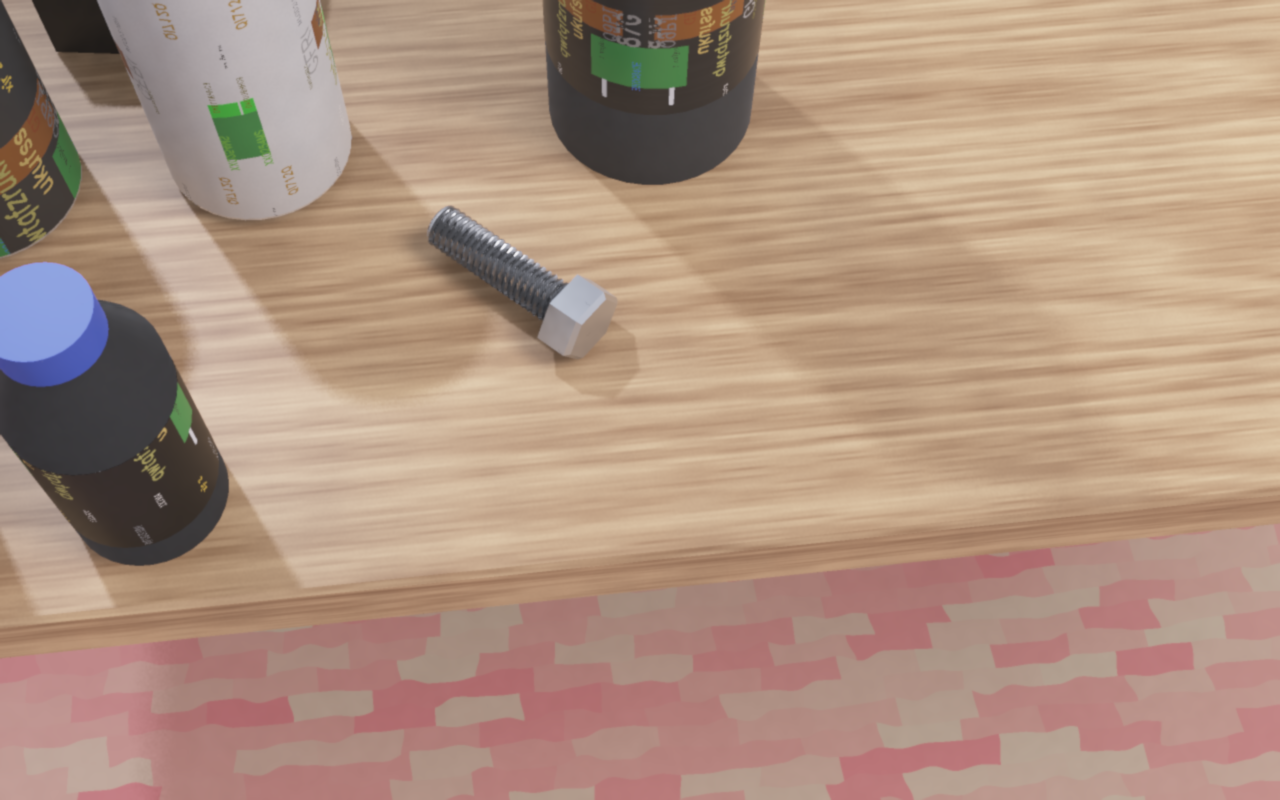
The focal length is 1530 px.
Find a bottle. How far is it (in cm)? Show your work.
Pixel: (104, 419)
Endpoints: (17, 455), (177, 369)
Apparent size = √((177 − 17)² + (455 − 369)²) = 182 px
Real size ≈ 4.8 cm
Depth = focal length × real size ÷ apparent size = 1530 × 4.8 ÷ 182 = 40.4 cm
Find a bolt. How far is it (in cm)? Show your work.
Pixel: (527, 283)
Endpoints: (432, 219), (603, 335)
Apparent size = √((603 − 432)² + (335 − 219)²) = 207 px
Real size ≈ 7.2 cm
Depth = focal length × real size ÷ apparent size = 1530 × 7.2 ÷ 207 = 53.2 cm
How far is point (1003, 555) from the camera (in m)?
1.344
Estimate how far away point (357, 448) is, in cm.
50.2
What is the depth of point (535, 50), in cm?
58.3
